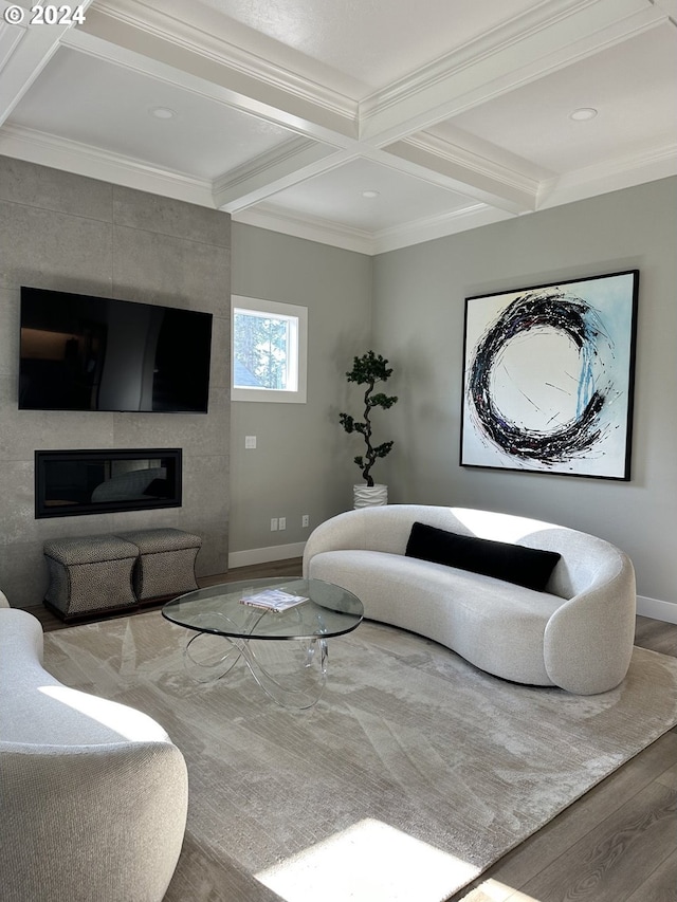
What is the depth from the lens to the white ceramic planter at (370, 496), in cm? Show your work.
Edges: (353, 496), (387, 496)
Real size across the line of sight ≈ 29.8 cm
Size in the image = 387 - 353 = 34 px
Focal length ≈ 650 px
Distance from the camera = focal length × real size / size in the image = 650 × 29.8 / 34 = 569.7 cm
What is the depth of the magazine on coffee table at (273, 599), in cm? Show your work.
Edges: (240, 600), (307, 599)
Real size across the line of sight ≈ 32.3 cm
Size in the image = √((307 - 240)² + (600 - 599)²) = 67 px
Distance from the camera = focal length × real size / size in the image = 650 × 32.3 / 67 = 313.4 cm
